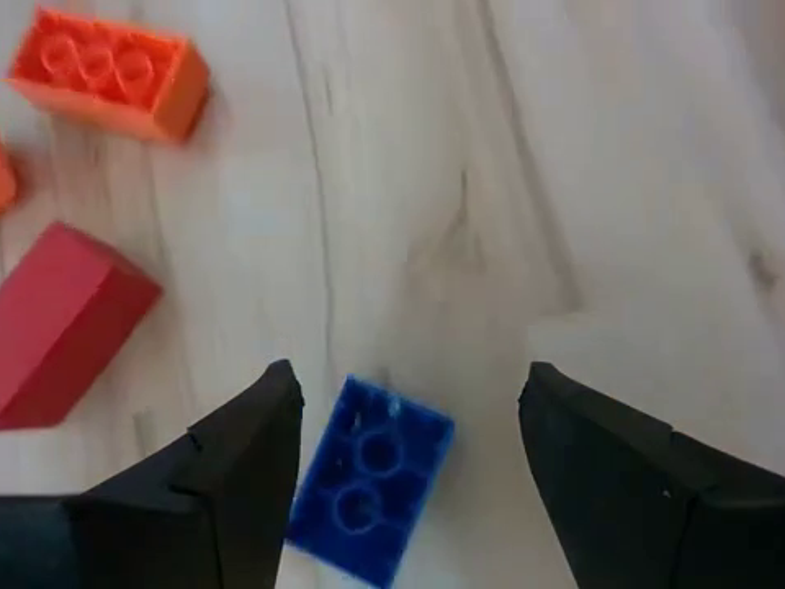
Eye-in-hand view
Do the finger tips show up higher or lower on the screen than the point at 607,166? lower
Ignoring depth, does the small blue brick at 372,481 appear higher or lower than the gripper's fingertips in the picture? lower
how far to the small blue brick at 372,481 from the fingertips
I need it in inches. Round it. 2 in
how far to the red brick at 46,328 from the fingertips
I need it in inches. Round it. 4 in
